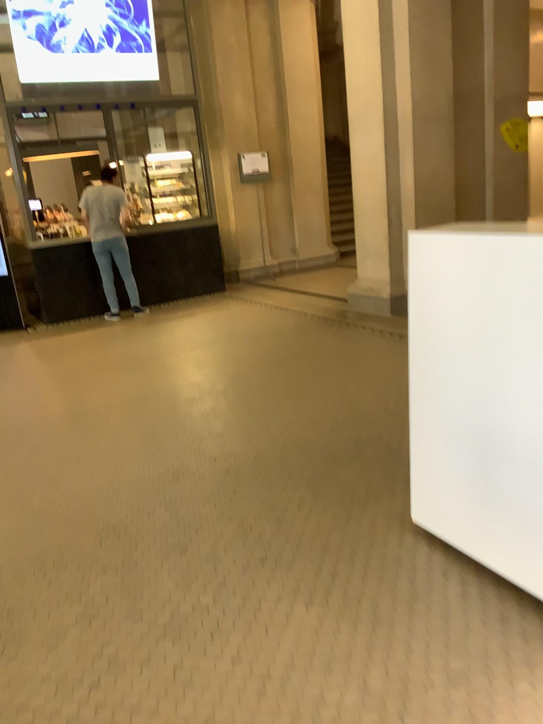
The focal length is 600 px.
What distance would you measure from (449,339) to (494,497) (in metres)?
0.53

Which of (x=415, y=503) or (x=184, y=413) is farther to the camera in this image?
(x=184, y=413)

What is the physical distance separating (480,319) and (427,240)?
0.30m

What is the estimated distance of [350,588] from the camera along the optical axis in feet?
6.88

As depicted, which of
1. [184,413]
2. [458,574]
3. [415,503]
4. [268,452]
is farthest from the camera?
[184,413]

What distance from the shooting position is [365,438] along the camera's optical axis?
329cm

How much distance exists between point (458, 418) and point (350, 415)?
5.44 feet

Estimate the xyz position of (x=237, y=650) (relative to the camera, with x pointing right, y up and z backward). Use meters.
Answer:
(-0.11, -0.90, -1.87)

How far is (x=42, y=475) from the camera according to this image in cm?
323

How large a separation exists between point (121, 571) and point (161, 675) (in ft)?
1.94

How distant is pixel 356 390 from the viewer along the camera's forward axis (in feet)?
13.1

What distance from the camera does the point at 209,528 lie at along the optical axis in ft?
8.37

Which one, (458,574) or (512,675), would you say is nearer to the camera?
(512,675)

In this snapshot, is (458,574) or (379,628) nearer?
(379,628)

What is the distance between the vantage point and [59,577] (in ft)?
7.67

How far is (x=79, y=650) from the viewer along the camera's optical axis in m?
1.94

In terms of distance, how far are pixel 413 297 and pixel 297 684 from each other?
1230mm

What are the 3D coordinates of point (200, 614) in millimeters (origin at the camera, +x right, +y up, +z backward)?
(-244, -864, -2051)

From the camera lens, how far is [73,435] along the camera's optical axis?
374cm

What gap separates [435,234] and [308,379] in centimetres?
253

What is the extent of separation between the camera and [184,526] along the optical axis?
102 inches

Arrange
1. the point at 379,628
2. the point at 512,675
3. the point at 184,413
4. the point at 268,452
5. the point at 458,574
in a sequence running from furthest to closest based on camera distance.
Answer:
the point at 184,413, the point at 268,452, the point at 458,574, the point at 379,628, the point at 512,675

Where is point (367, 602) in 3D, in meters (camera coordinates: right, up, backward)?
(0.32, -0.81, -2.02)
